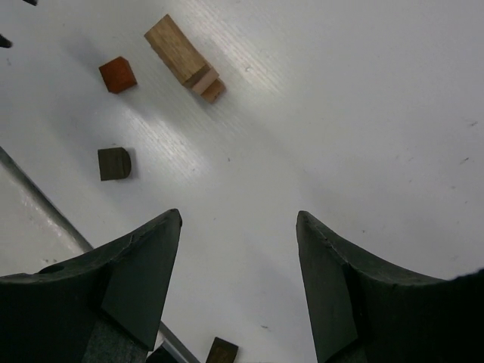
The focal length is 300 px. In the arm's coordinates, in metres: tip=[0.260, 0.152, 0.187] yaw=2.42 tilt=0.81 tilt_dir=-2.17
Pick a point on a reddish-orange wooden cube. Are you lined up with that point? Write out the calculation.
Reddish-orange wooden cube: at (118, 77)
Going straight down, the gripper lands at: (266, 185)
Gap right in the picture: about -0.160 m
Gap up in the picture: about 0.117 m
Picture right, in the arm's axes = (cos(yaw), sin(yaw)) = (cos(2.42), sin(2.42)) = (-0.751, 0.661)
Picture up, in the arm's axes = (-sin(yaw), cos(yaw)) = (-0.661, -0.751)
Move = gap right * picture right + gap up * picture up = -0.160 * (-0.751, 0.661) + 0.117 * (-0.661, -0.751) = (0.043, -0.194) m
Target = tip + move = (0.260, 0.152) + (0.043, -0.194) = (0.303, -0.042) m
Length of the move = sqrt(0.043^2 + (-0.194)^2) = 0.199 m
Lined up (within 0.02 m)? 0.199 >= 0.02, so no
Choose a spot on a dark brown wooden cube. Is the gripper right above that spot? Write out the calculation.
Dark brown wooden cube: at (115, 160)
Going straight down, the gripper lands at: (266, 185)
Gap right in the picture: about -0.165 m
Gap up in the picture: about 0.028 m
Picture right, in the arm's axes = (cos(yaw), sin(yaw)) = (cos(2.42), sin(2.42)) = (-0.751, 0.661)
Picture up, in the arm's axes = (-sin(yaw), cos(yaw)) = (-0.661, -0.751)
Move = gap right * picture right + gap up * picture up = -0.165 * (-0.751, 0.661) + 0.028 * (-0.661, -0.751) = (0.105, -0.130) m
Target = tip + move = (0.260, 0.152) + (0.105, -0.130) = (0.365, 0.022) m
Length of the move = sqrt(0.105^2 + (-0.130)^2) = 0.167 m
Lined up (within 0.02 m)? 0.167 >= 0.02, so no
